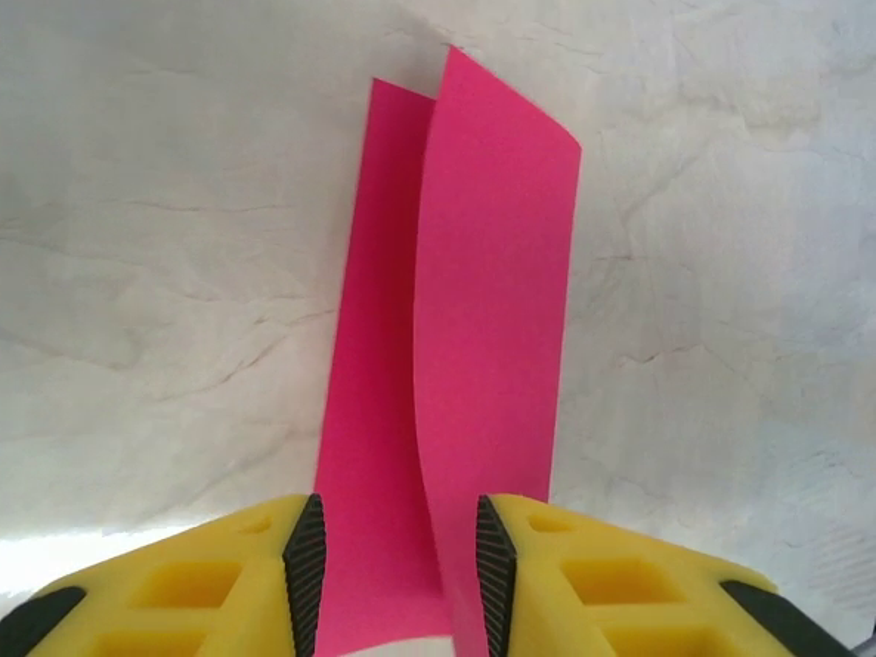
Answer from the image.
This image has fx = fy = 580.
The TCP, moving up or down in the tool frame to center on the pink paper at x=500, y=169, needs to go 25 millimeters up.
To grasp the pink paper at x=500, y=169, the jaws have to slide right.
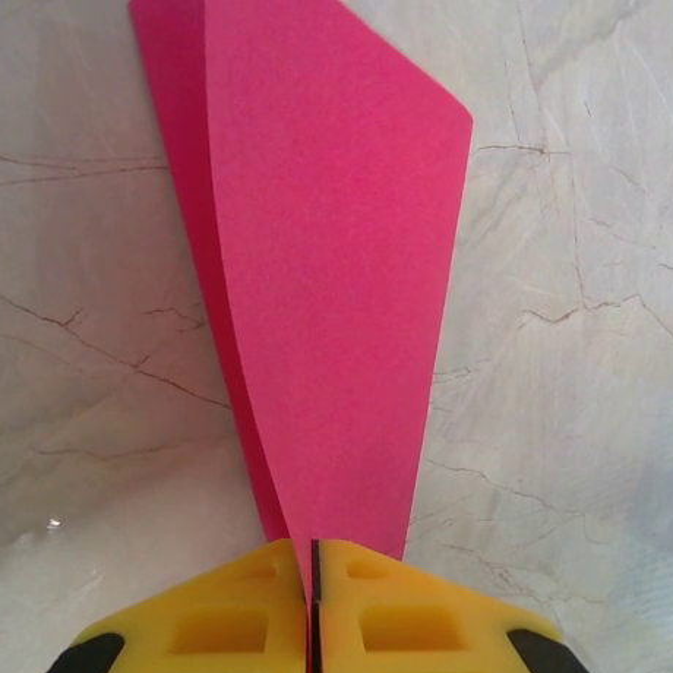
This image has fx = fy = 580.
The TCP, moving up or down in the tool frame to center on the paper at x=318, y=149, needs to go 58 millimeters up.
